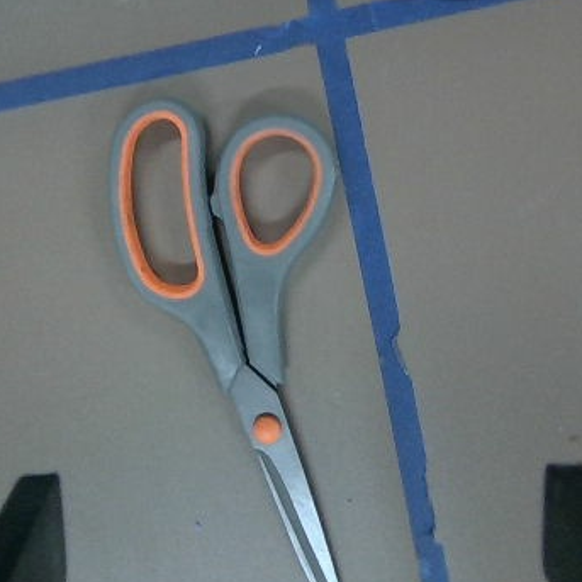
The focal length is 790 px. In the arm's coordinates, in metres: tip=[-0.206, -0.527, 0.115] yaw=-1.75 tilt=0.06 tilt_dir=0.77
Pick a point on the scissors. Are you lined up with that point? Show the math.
Scissors: at (229, 307)
Where the gripper would land: (292, 340)
Offset right in the picture ≈ -0.022 m
Offset up in the picture ≈ 0.013 m
Picture right, in the arm's axes = (cos(yaw), sin(yaw)) = (cos(-1.75), sin(-1.75)) = (-0.178, -0.984)
Picture up, in the arm's axes = (-sin(yaw), cos(yaw)) = (0.984, -0.178)
Move = offset right × picture right + offset up × picture up = -0.022 × (-0.178, -0.984) + 0.013 × (0.984, -0.178) = (0.017, 0.019) m
Target = tip + move = (-0.206, -0.527) + (0.017, 0.019) = (-0.189, -0.508) m
Length of the move = √(0.017² + 0.019²) = 0.025 m
Lined up (within 0.02 m)? 0.025 ≥ 0.02, so no
